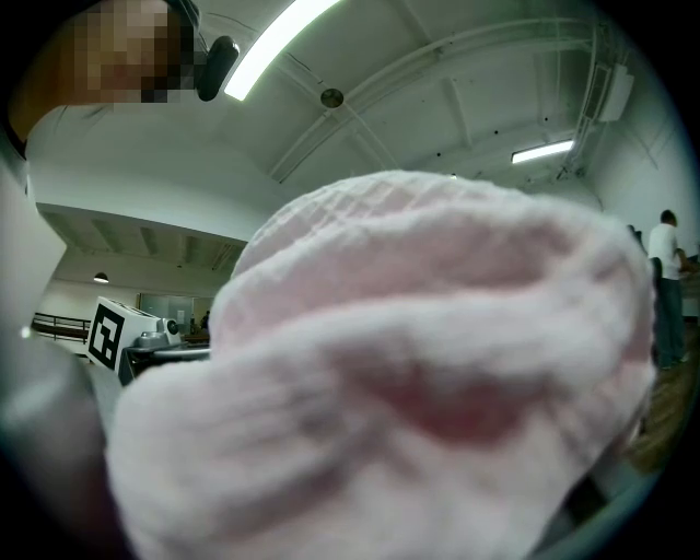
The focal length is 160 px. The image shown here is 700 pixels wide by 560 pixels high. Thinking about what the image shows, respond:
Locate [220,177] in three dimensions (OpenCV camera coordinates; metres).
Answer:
(-1.561, -1.283, 1.597)

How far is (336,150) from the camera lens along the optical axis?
6.542 ft

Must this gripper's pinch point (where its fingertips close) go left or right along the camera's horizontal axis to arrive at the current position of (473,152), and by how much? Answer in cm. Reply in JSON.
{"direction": "right", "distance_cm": 199.8}

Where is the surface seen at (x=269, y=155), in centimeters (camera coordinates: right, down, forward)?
(-108.3, -179.4, 195.0)

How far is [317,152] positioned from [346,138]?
0.43 meters

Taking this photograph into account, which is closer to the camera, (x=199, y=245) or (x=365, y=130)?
(x=365, y=130)

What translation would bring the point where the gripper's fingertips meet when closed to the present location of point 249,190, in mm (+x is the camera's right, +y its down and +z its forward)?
(-1275, -1258, 1807)

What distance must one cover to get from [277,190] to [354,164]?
126.3 cm

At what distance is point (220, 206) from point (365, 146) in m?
2.06

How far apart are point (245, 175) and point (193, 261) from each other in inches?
217.09

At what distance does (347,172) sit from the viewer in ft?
7.89

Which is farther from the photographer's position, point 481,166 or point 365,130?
point 481,166

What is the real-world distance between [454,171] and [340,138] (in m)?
1.98

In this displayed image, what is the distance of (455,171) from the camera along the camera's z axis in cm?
219.9

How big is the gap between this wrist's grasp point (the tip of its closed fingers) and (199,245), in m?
6.10

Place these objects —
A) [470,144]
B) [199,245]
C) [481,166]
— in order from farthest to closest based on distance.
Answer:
[199,245]
[481,166]
[470,144]

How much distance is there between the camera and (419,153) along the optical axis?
200.7 cm

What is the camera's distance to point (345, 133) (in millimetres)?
1661

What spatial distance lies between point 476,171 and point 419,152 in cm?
116.4

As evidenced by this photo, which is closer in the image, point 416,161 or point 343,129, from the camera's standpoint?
point 343,129

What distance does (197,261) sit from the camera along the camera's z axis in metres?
5.08

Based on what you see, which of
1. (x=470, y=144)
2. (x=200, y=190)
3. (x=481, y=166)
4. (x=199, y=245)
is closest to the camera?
(x=200, y=190)

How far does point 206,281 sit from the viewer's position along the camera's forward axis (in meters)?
5.70

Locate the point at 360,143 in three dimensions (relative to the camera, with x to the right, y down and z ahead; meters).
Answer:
(0.221, -1.875, 1.904)

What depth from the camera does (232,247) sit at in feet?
14.02

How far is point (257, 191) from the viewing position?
2.00 metres
